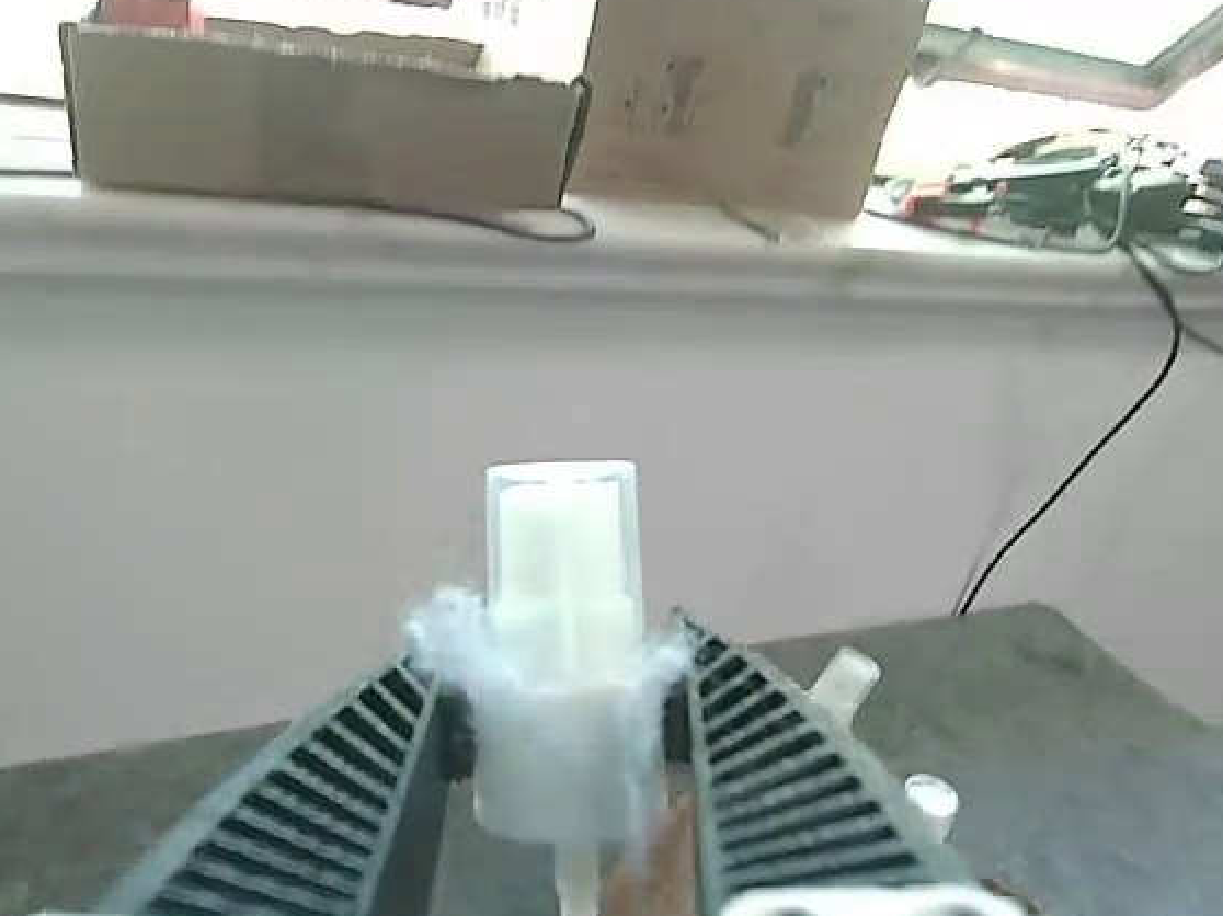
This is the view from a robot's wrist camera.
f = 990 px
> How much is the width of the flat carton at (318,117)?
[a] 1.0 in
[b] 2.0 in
b
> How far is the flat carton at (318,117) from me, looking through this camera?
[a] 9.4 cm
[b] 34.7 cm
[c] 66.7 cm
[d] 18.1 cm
b
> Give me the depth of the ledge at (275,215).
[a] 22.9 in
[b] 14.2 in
b
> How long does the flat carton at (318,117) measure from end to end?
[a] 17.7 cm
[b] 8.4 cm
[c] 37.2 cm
a
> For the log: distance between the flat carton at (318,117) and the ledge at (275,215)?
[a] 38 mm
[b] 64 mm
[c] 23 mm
a
